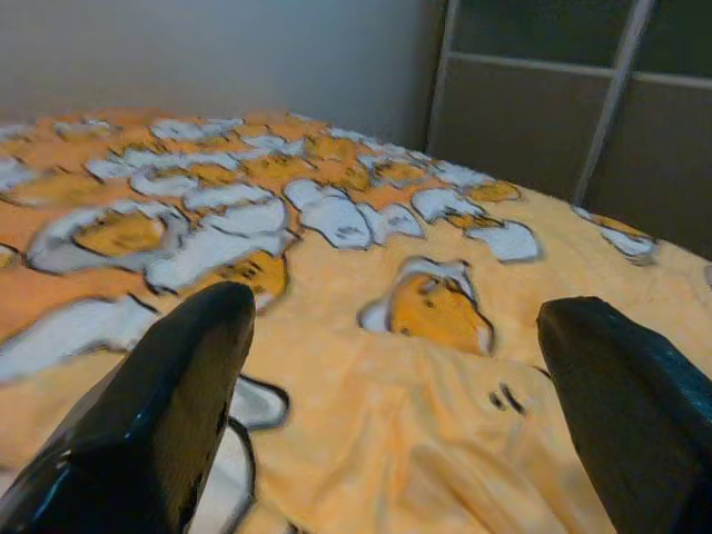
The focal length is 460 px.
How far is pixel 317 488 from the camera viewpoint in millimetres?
250

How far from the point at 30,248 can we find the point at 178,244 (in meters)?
0.154

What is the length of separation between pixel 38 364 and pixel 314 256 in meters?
0.280

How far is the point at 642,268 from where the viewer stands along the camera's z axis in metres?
0.594

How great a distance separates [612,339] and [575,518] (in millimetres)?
267

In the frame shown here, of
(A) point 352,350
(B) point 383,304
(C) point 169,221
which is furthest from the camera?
(C) point 169,221

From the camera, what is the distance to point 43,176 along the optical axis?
696 millimetres

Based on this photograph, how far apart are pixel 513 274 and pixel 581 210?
32.0 centimetres

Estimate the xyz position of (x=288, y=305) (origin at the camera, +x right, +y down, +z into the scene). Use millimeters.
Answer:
(-69, 38, 432)

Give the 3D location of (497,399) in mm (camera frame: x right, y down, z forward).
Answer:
(95, 92, 310)

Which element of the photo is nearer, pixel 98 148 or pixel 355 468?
pixel 355 468

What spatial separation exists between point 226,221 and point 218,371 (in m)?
0.543

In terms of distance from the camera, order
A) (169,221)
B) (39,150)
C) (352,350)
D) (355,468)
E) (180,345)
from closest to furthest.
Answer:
1. (180,345)
2. (355,468)
3. (352,350)
4. (169,221)
5. (39,150)

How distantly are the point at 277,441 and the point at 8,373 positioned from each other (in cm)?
21.5

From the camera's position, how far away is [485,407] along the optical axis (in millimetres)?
304

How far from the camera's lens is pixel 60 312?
1.300ft

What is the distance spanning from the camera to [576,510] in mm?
283

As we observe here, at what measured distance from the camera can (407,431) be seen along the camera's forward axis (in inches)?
11.21

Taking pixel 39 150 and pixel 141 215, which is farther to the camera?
pixel 39 150

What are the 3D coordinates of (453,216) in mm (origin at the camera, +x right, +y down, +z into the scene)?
(137, -74, 666)

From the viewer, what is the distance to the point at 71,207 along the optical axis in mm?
600

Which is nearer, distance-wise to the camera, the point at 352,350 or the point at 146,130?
the point at 352,350

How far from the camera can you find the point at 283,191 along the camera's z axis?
710 millimetres
